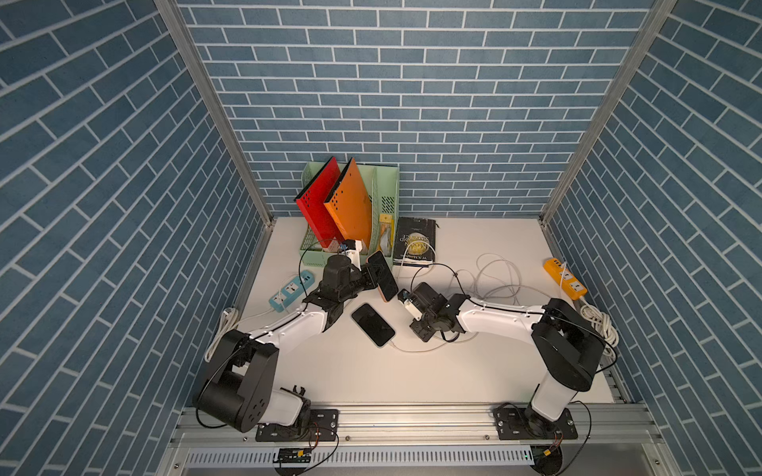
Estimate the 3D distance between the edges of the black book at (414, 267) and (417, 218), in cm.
23.0
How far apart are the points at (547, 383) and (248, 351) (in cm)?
54.8
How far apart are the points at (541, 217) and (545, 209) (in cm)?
4.9
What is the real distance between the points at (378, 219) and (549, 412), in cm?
83.5
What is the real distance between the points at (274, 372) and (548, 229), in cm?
120.7
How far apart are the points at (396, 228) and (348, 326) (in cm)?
43.1
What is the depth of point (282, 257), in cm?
110.4
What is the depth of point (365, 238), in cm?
105.7
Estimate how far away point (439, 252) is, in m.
1.12
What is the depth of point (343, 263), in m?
0.69
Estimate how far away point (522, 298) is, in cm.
99.2
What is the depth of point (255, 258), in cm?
116.1
